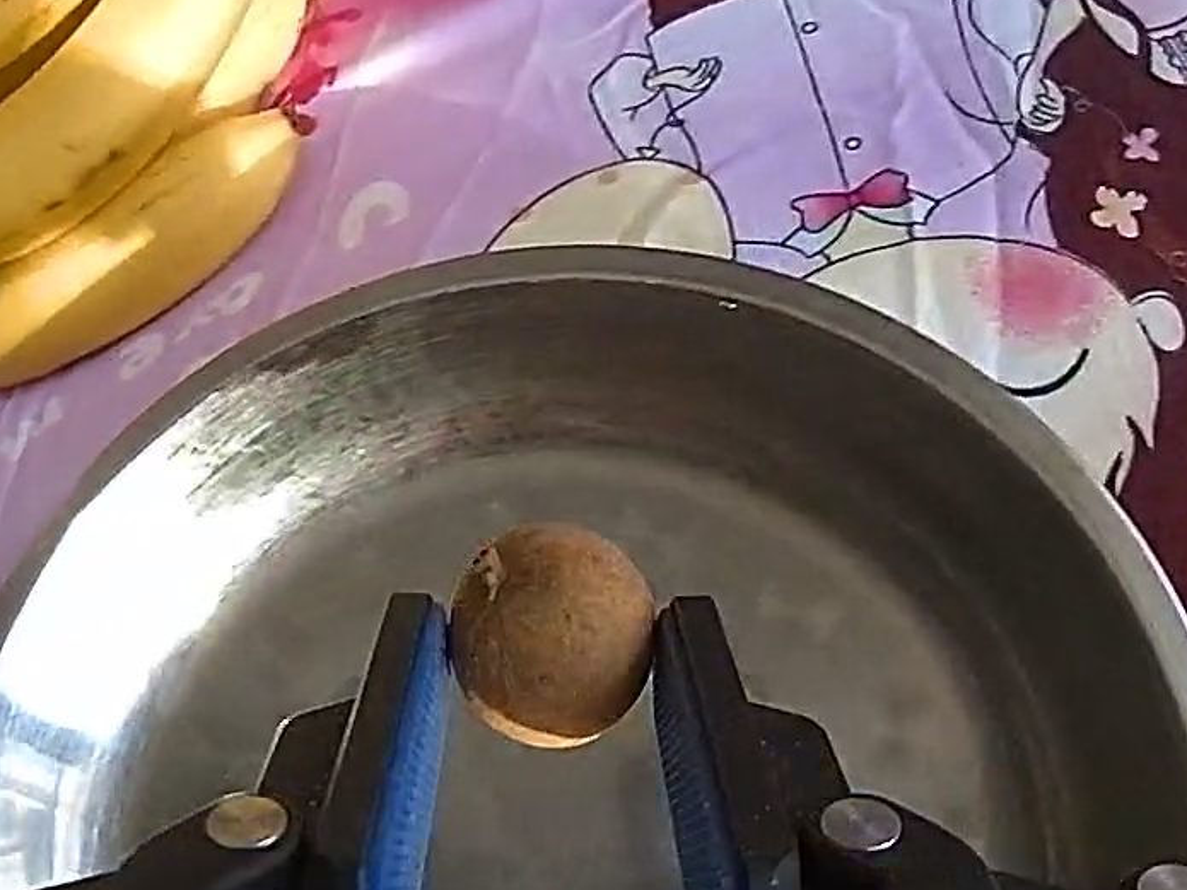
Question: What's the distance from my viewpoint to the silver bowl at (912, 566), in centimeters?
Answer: 17.6 cm

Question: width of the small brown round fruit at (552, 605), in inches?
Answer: 0.9 in

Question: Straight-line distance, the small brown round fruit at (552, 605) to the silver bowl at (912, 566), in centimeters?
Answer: 9.2 cm

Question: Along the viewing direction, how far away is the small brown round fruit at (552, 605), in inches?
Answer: 4.4 in

